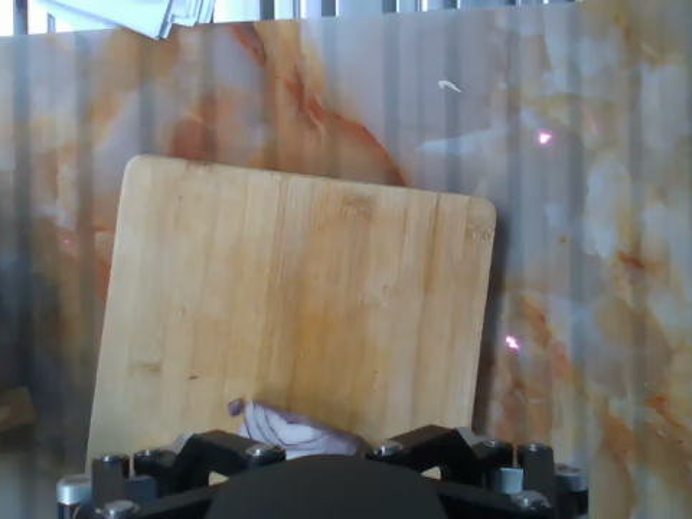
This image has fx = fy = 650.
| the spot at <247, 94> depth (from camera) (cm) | 42.2 |
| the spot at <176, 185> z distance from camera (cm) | 40.3 |
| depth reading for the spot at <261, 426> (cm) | 39.5 |
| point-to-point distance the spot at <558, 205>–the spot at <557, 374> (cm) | 11.0 |
